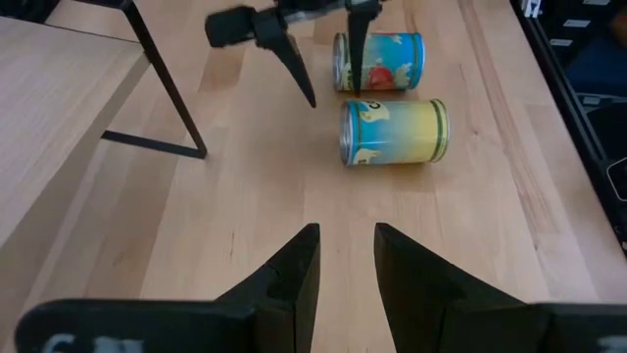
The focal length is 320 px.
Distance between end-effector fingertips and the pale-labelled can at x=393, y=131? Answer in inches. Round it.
9
